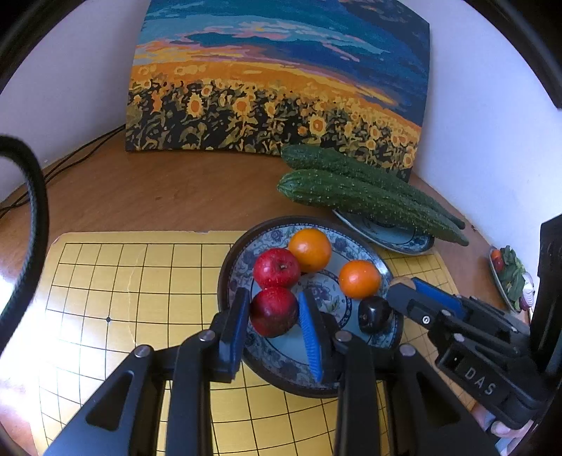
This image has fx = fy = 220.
Tell me if the point at column 261, row 238 is beyond 9 inches from the camera.
(A) No
(B) Yes

A

Can you tell how far the point at column 233, row 71 is from the camera?
(A) 5 inches
(B) 16 inches
(C) 9 inches
(D) 30 inches

C

What's the distance from my viewpoint to the point at column 224, row 323?
(A) 8 inches
(B) 3 inches
(C) 5 inches
(D) 2 inches

B

If you measured from the camera, would the point at column 176, row 77 or the point at column 326, row 325 be closer?
(A) the point at column 176, row 77
(B) the point at column 326, row 325

B

Give me the range from the camera to the point at column 433, row 173.
(A) 8 inches
(B) 15 inches

B

Tell me the distance between the camera and the point at column 114, row 348.
(A) 4 inches
(B) 2 inches

A

